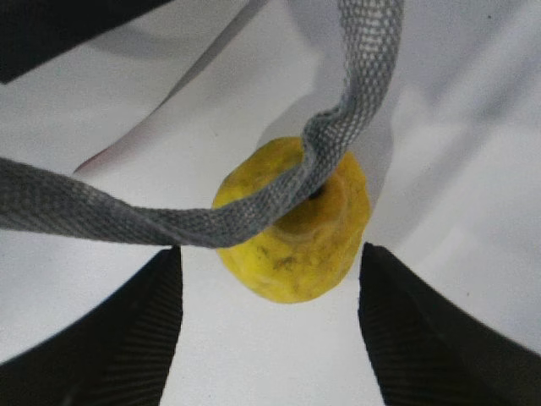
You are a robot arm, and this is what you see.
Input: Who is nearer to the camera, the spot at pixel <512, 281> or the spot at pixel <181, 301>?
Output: The spot at pixel <181, 301>
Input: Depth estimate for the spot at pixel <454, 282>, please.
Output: 20.6 centimeters
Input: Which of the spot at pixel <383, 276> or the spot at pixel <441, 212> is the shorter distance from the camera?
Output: The spot at pixel <383, 276>
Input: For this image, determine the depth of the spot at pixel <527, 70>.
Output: 20.4 centimeters
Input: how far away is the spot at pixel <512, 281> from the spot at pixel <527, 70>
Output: 10.3 centimeters
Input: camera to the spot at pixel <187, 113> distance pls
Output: 23.6 centimeters
